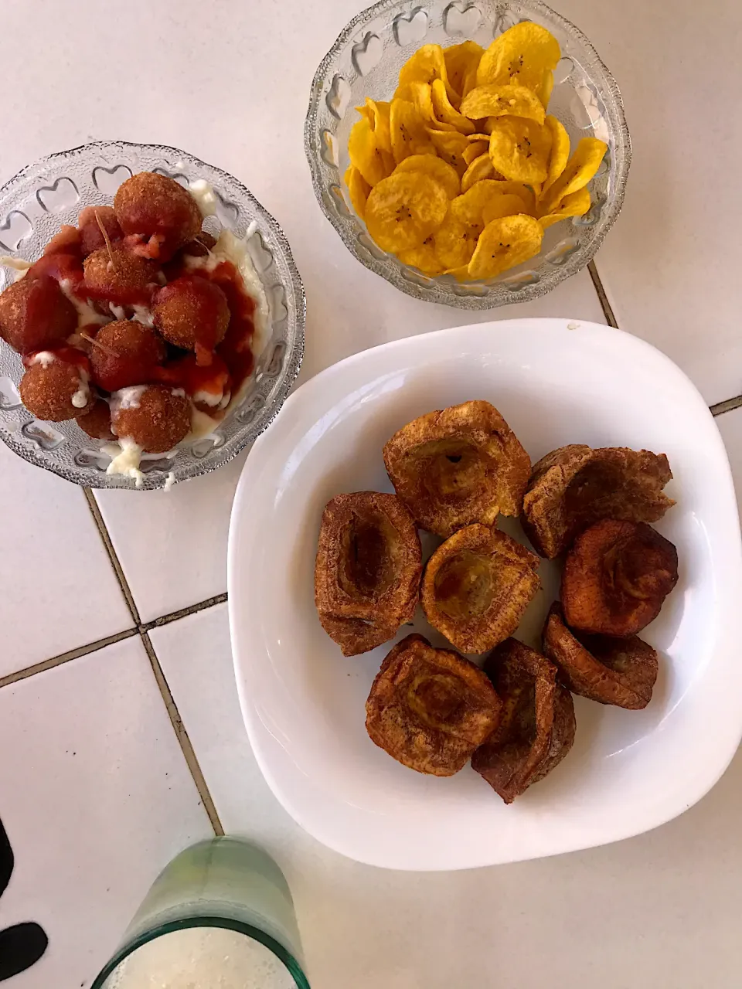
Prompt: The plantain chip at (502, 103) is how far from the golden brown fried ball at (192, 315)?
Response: About 17.2 cm

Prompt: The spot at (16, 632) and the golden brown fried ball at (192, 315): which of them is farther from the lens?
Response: The spot at (16, 632)

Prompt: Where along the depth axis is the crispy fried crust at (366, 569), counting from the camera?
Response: About 49.2 cm

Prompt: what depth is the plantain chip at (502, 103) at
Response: About 45.3 cm

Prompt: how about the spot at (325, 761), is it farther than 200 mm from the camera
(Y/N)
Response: Y

